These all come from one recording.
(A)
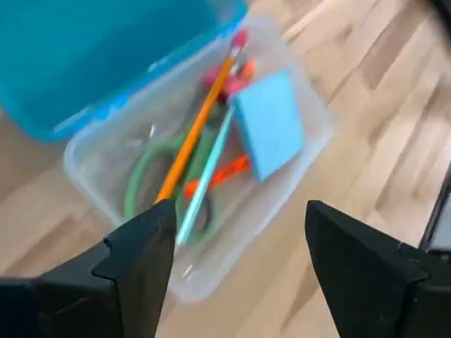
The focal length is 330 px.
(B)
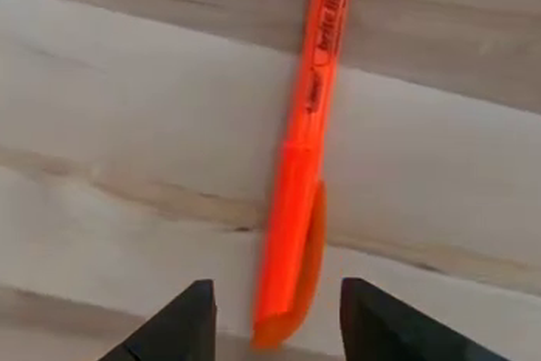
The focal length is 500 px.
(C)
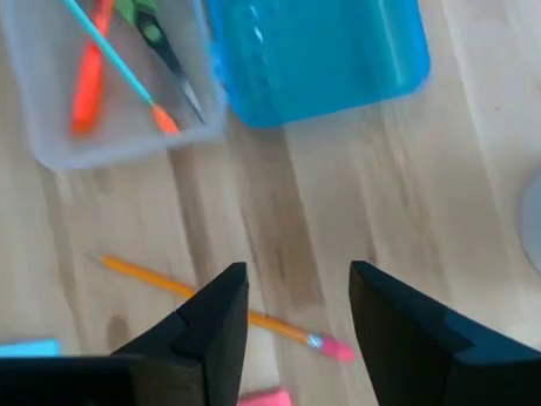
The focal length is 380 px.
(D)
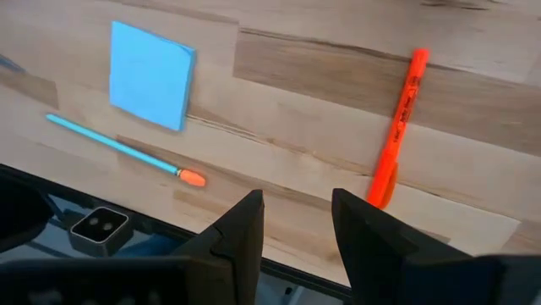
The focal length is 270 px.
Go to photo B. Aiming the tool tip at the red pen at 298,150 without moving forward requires 0.007 metres to the right and 0.022 metres up.
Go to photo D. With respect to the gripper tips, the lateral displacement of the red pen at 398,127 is 0.083 metres to the right.
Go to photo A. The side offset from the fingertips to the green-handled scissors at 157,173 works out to 0.058 metres to the left.
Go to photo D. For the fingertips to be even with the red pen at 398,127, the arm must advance 0.106 metres.
